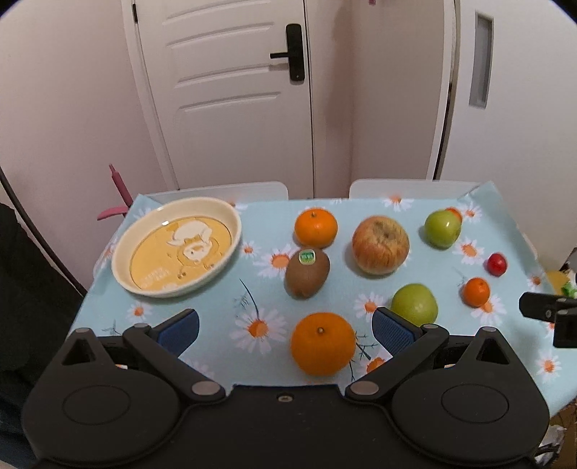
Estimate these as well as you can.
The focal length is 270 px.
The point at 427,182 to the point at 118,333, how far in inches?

21.1

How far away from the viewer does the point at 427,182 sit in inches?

16.5

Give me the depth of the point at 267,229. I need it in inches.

16.2

